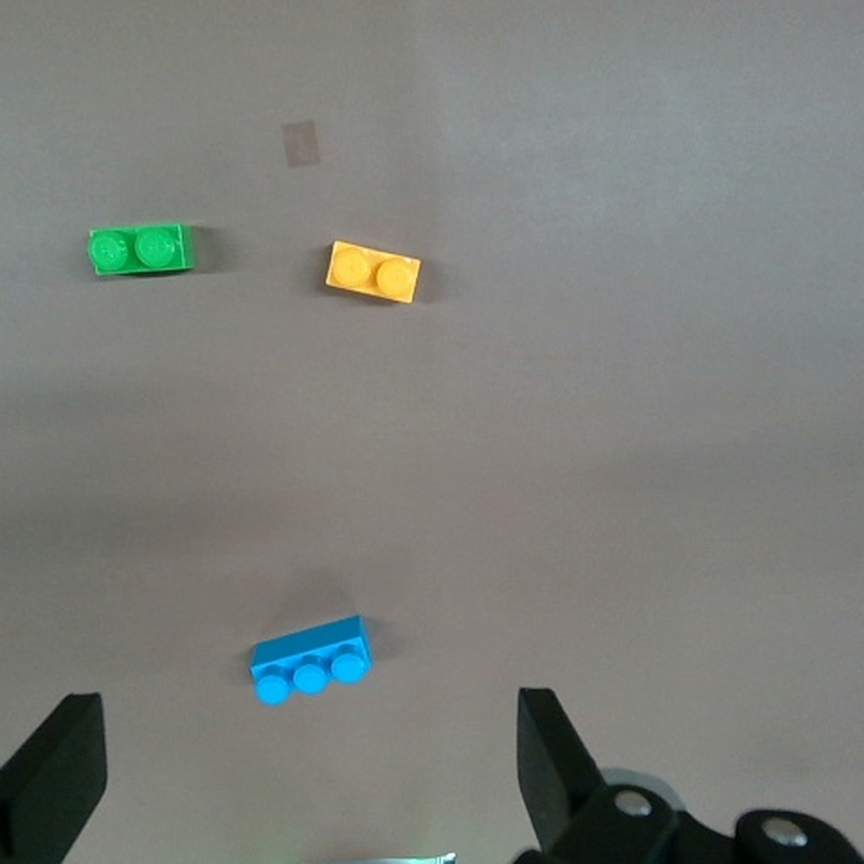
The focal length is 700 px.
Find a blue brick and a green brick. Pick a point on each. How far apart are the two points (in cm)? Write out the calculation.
Blue brick: pixel (303, 661), depth ≈ 56.4 cm
Green brick: pixel (134, 247), depth ≈ 47.4 cm
Offset across the image ≈ 32.9 cm
Depth offset = 56.4 - 47.4 = 9.0 cm
Straight-line distance = √(offset across the image² + depth offset²) = √(32.9² + 9.0²) = 34.1 cm
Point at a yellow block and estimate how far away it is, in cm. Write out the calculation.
Location: (366, 270)
Opposite edges: (331, 262), (417, 282)
Apparent span = √((417 - 331)² + (282 - 262)²) = 88 px
True span ≈ 6.1 cm
Depth = focal length · true span / apparent span = 700 · 6.1 / 88 = 48.5 cm
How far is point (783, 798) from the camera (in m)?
0.661
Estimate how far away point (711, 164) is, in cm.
51.6
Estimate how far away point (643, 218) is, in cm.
52.3
